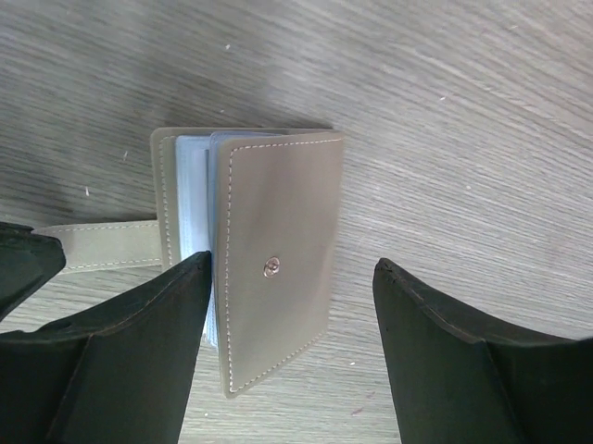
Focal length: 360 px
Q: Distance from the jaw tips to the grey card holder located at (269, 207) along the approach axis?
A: Roughly 0.5in
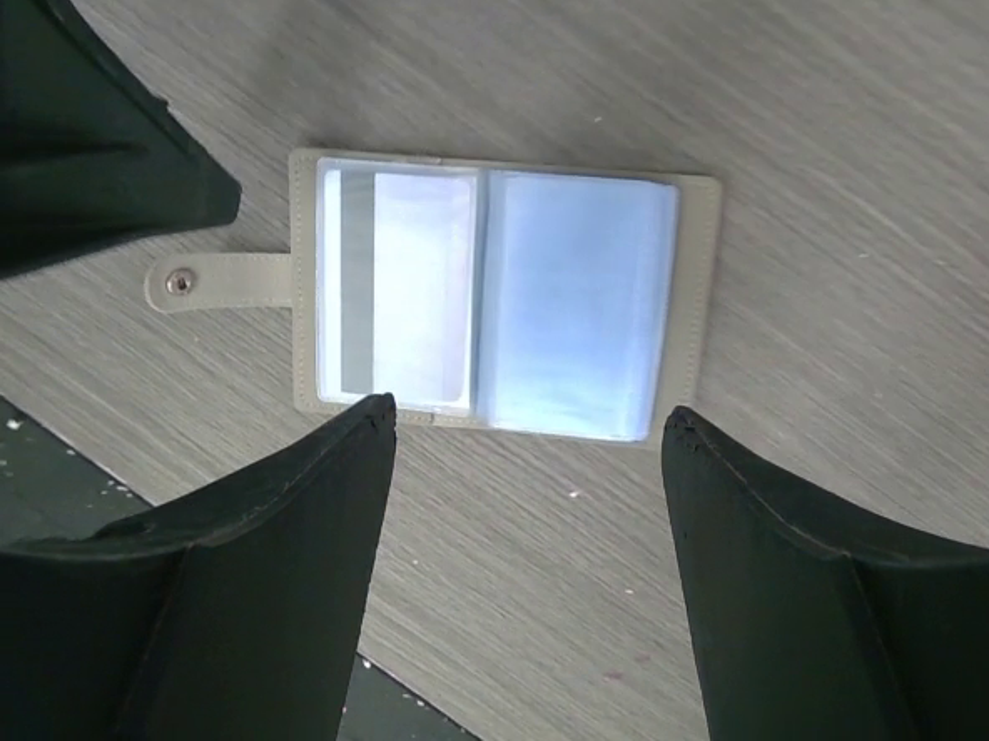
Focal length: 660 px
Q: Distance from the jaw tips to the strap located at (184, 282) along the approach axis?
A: Roughly 3.4in
